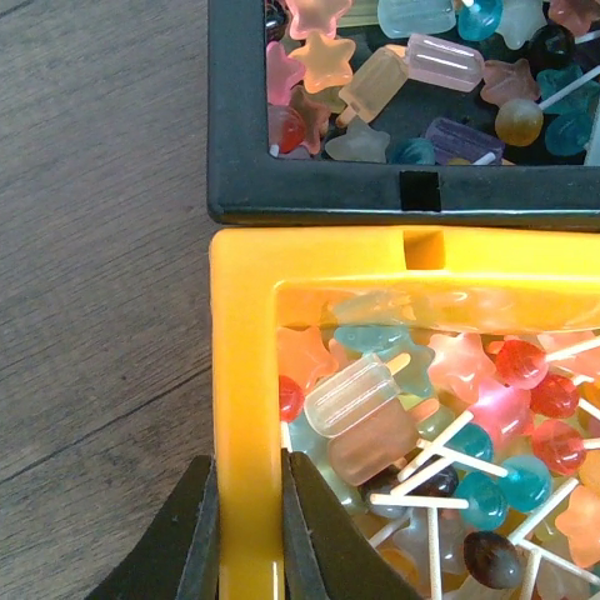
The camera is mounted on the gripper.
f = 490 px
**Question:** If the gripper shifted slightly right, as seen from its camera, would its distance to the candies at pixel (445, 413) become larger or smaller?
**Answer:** Smaller

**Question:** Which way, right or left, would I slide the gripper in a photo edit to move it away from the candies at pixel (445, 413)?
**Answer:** Left

